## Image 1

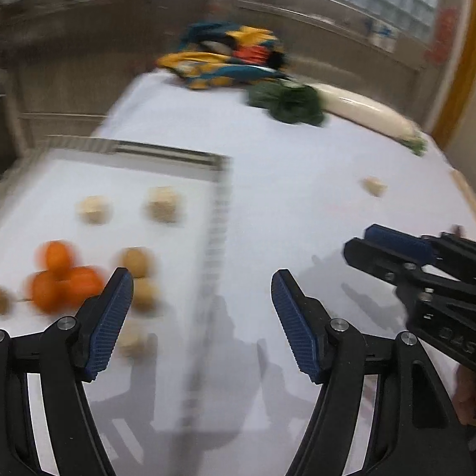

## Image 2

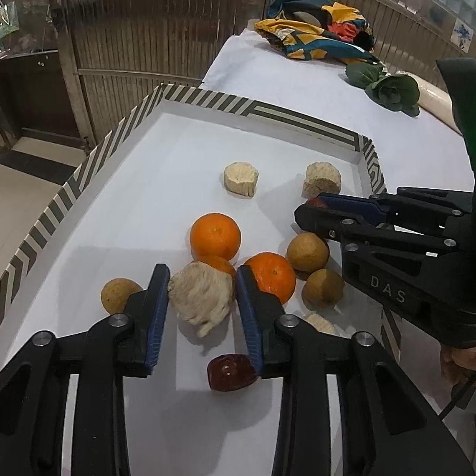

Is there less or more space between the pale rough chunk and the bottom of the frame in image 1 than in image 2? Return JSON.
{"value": "more"}
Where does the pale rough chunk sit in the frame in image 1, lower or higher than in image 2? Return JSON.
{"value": "higher"}
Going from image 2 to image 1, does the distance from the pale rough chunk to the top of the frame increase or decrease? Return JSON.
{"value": "decrease"}
